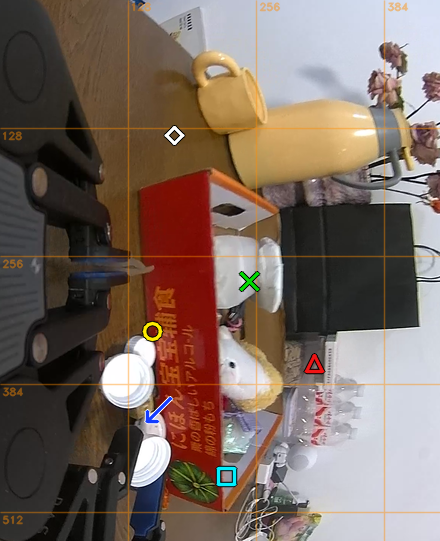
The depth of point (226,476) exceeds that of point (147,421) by 5.7 cm.
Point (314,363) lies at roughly 53.7 cm from the camera.
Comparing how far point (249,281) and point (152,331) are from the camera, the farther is point (249,281).
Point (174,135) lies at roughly 29.6 cm from the camera.
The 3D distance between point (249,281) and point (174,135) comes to 18.6 cm.
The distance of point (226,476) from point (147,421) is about 14.6 cm.
